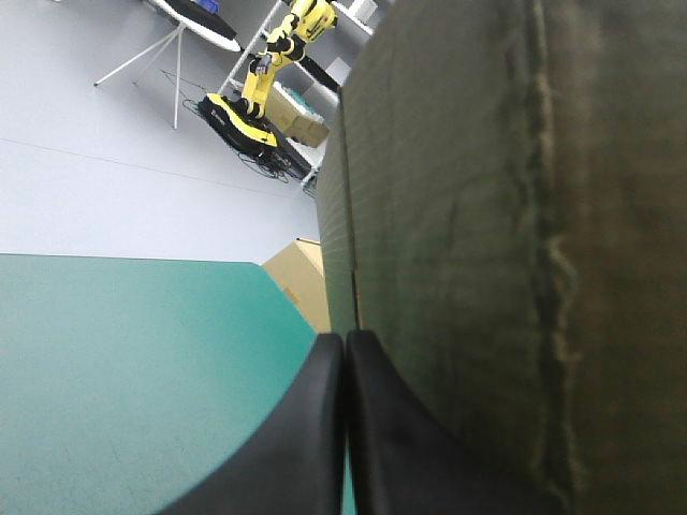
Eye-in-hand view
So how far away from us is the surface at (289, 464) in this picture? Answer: 2.7 inches
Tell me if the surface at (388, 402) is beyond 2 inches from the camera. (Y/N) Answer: Y
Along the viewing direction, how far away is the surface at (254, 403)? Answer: 28.8 inches
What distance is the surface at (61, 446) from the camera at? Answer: 19.7 inches
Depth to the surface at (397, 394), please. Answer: 3.5 inches
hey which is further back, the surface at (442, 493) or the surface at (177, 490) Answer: the surface at (177, 490)
